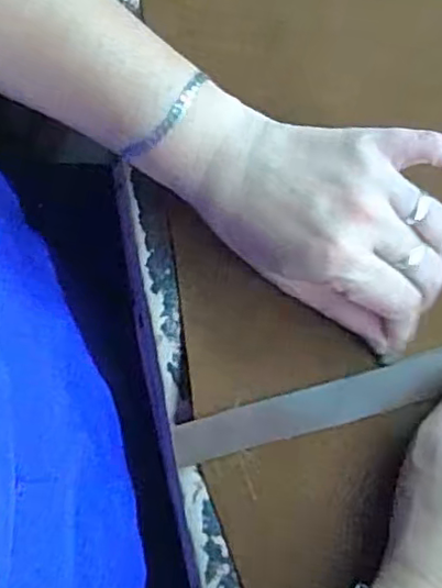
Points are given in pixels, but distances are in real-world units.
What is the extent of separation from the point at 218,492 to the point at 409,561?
0.282 ft

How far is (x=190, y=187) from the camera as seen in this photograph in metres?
0.305

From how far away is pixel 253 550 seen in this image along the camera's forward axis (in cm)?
31.5

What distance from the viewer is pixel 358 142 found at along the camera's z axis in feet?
0.954

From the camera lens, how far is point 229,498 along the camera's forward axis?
318 millimetres

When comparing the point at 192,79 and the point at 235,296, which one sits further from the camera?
the point at 235,296

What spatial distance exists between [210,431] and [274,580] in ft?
0.228

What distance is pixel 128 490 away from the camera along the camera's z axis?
0.341 meters

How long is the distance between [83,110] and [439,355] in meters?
0.204

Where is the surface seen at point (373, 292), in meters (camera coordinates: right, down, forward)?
(0.064, -0.001, 0.283)

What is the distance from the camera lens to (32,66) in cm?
28.8

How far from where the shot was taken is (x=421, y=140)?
28.8 centimetres

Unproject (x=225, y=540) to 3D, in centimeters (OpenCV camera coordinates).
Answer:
(0.2, 10.8, 31.6)

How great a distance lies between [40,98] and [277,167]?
0.380ft

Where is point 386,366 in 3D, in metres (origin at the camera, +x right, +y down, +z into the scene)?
(0.078, 0.033, 0.324)

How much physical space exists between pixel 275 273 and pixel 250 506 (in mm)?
106

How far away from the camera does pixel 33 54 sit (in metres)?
0.285

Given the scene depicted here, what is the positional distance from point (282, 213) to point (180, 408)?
4.20 inches

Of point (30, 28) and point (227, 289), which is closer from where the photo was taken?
point (30, 28)

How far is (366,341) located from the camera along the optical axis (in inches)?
12.78
